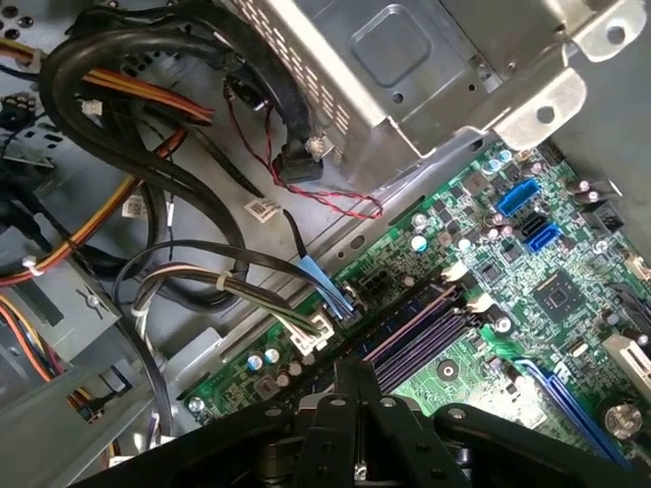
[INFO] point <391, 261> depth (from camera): 0.214 m
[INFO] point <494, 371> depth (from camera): 0.218 m
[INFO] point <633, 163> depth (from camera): 0.173 m
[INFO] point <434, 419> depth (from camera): 0.108 m
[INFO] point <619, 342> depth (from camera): 0.208 m
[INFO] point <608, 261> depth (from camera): 0.213 m
